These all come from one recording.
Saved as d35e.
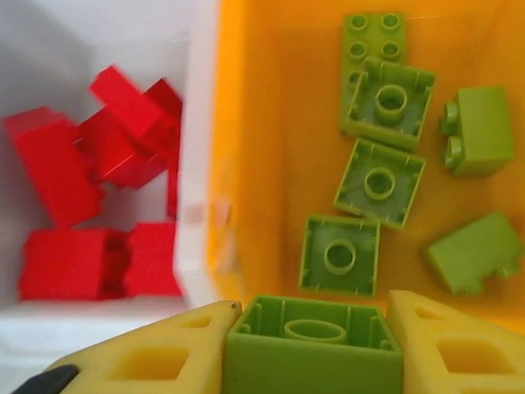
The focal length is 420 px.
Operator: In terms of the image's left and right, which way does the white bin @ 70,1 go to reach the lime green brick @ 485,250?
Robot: right
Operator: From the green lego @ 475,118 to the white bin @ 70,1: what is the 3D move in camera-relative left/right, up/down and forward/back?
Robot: 18cm left, 6cm up and 2cm forward
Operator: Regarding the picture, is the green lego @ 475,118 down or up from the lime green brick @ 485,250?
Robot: up
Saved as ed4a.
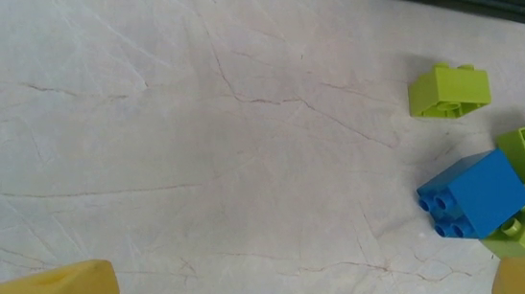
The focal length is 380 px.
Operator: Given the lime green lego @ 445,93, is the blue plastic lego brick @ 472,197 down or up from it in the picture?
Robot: down
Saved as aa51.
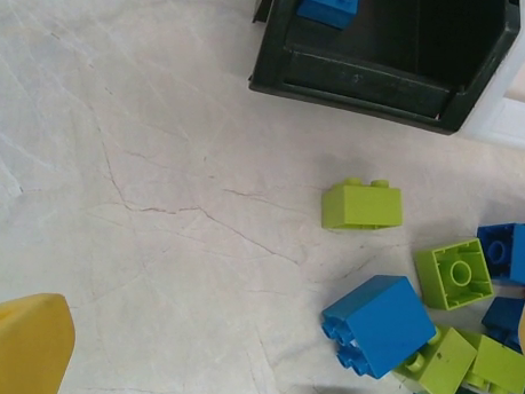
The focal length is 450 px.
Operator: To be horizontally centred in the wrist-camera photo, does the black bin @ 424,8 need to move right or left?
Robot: left
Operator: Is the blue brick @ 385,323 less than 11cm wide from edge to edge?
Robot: yes
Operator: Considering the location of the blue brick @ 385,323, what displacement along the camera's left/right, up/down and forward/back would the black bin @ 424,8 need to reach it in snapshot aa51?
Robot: 4cm left, 17cm down and 8cm back
